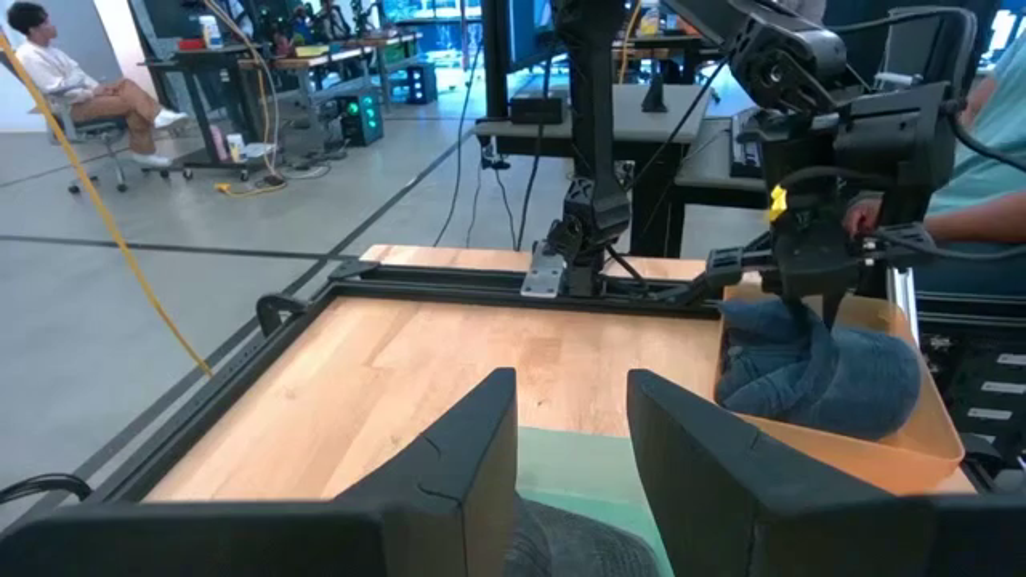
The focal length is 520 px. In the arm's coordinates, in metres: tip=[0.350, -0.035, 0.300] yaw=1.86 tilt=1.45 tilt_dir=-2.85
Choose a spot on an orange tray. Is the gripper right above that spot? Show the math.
Orange tray: at (898, 457)
Spot straight below the gripper: below the picture
Gap right in the picture ~ 0.287 m
Gap up in the picture ~ 0.217 m
Picture right, in the arm's axes = (cos(yaw), sin(yaw)) = (cos(1.86), sin(1.86)) = (-0.285, 0.958)
Picture up, in the arm's axes = (-sin(yaw), cos(yaw)) = (-0.958, -0.285)
Move = gap right * picture right + gap up * picture up = 0.287 * (-0.285, 0.958) + 0.217 * (-0.958, -0.285) = (-0.290, 0.213) m
Goal = tip + move = (0.350, -0.035) + (-0.290, 0.213) = (0.060, 0.178) m
Distance to move = sqrt((-0.290)**2 + 0.213**2) = 0.360 m
Lined up (within 0.02 m)? 0.360 >= 0.02, so no
